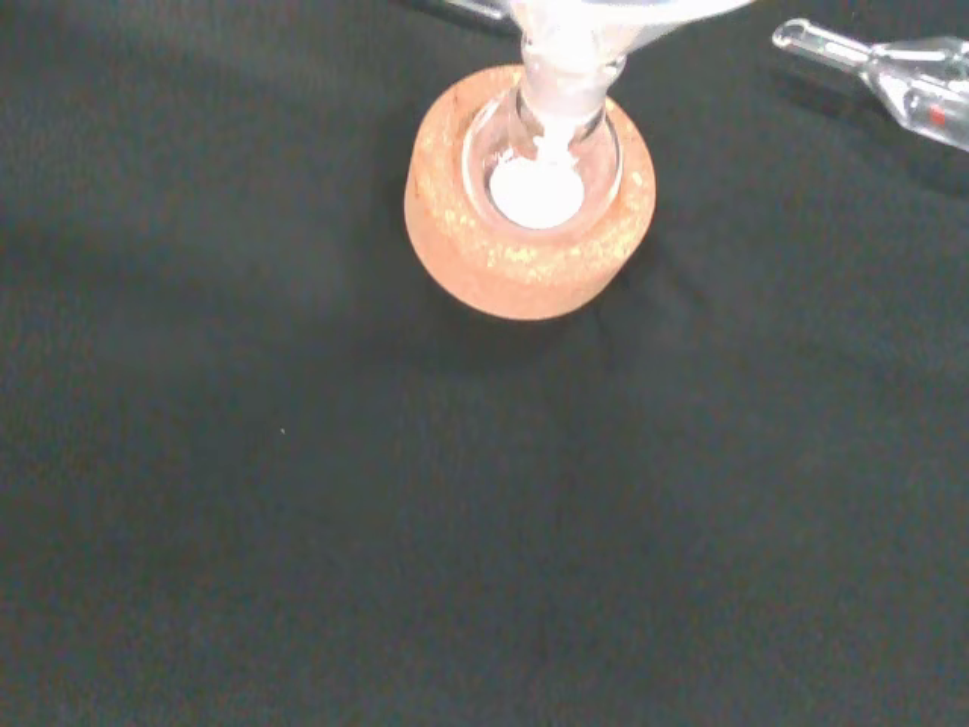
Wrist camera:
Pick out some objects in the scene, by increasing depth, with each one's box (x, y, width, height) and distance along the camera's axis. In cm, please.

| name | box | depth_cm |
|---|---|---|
| round-bottom glass flask | [462, 38, 163, 201] | 27.9 |
| clear funnel | [462, 0, 290, 239] | 27.9 |
| clear glass adapter | [772, 18, 197, 133] | 35.7 |

